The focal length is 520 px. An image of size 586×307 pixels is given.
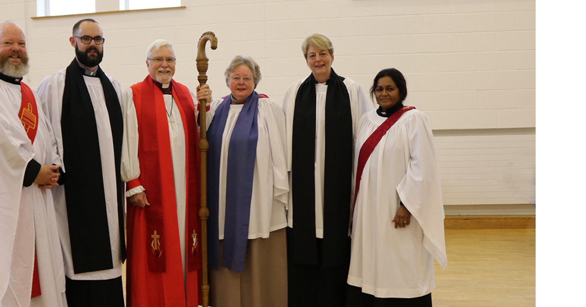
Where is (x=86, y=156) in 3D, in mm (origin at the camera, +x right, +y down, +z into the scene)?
(-1234, 20, 3048)

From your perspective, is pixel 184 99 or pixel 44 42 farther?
pixel 44 42

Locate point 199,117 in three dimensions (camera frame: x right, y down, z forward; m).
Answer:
(-0.65, -0.25, 3.56)

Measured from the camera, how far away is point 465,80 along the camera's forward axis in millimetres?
6864

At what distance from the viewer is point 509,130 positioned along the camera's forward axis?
22.7 feet

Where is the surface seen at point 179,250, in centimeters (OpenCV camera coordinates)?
(-73, 63, 329)

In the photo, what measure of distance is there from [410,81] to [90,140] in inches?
189

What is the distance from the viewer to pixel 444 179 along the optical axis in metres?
6.98

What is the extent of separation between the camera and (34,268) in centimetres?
268

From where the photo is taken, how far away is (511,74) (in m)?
6.84

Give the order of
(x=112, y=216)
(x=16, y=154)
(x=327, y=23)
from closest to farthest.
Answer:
(x=16, y=154) < (x=112, y=216) < (x=327, y=23)

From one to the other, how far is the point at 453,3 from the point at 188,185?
4857mm

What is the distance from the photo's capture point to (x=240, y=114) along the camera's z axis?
3495 mm

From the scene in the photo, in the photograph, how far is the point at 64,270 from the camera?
297cm

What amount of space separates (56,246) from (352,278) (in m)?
1.76

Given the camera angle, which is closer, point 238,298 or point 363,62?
point 238,298

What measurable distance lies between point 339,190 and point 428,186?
0.59m

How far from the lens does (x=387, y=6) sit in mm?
6845

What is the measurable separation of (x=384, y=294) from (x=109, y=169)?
6.01ft

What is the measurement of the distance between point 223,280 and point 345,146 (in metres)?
1.22

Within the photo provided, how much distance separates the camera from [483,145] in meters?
6.92

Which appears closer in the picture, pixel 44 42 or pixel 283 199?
pixel 283 199

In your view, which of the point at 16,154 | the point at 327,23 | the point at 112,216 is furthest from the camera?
the point at 327,23
